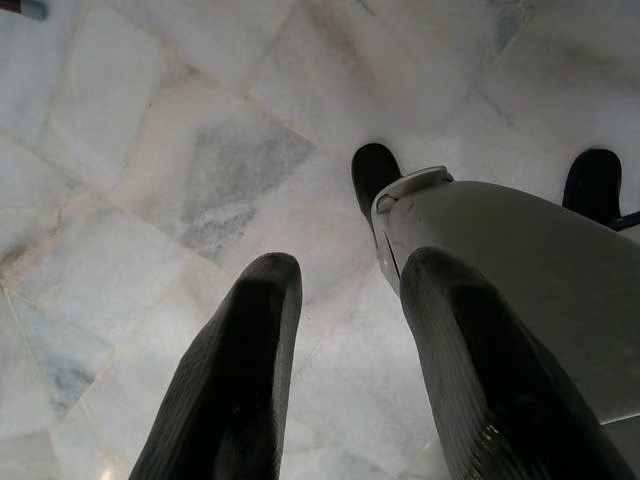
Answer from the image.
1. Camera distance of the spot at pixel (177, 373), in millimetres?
About 66mm
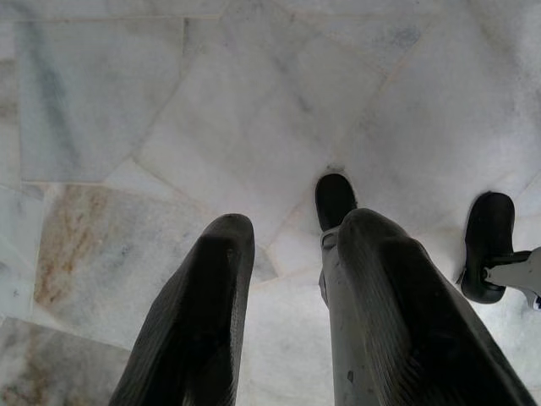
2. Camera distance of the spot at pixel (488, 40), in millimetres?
About 608mm
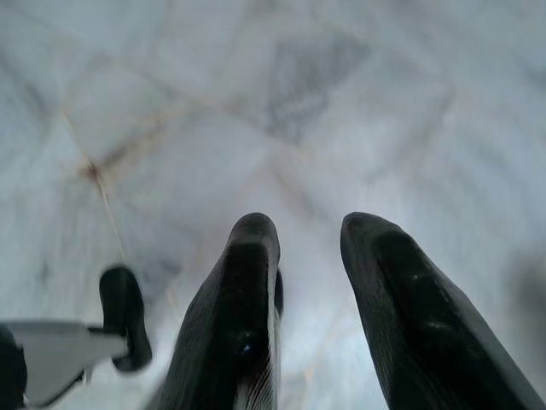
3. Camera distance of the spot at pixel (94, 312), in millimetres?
About 666mm
